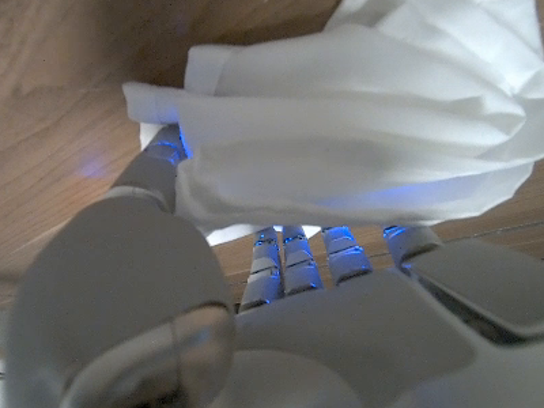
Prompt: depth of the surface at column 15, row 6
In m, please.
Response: 0.084 metres

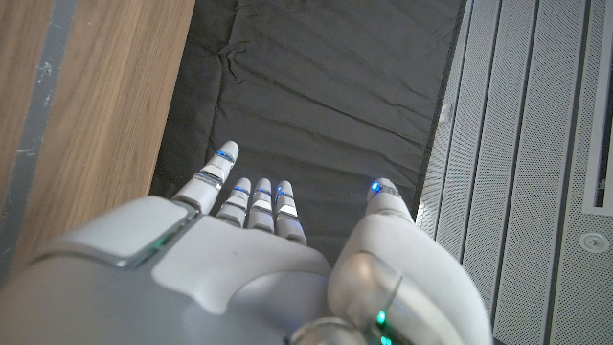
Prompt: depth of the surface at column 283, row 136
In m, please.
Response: 0.603 metres

